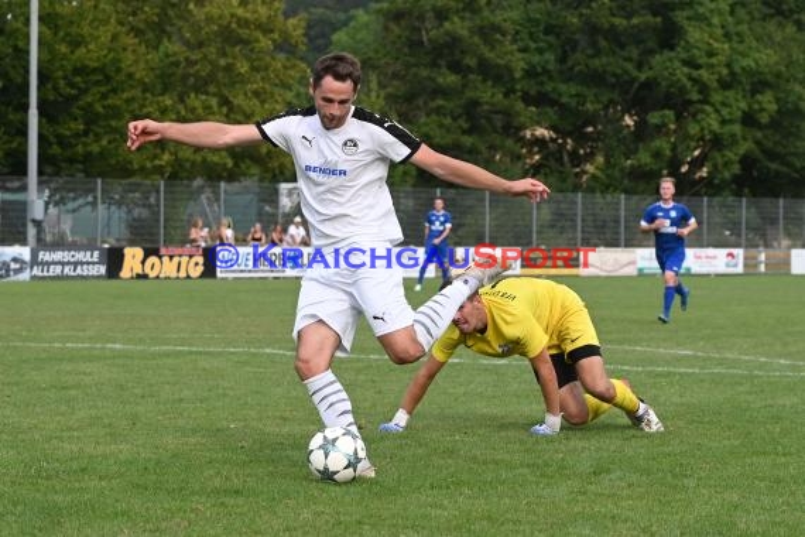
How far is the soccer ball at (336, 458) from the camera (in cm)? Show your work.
Edge pixels: (306, 455), (366, 455)
Actual span: about 29.5 cm
Span in pixels = 366 - 306 = 60 px
Focal length: about 1430 px
Distance = focal length * actual span / span in pixels = 1430 * 29.5 / 60 = 703.1 cm
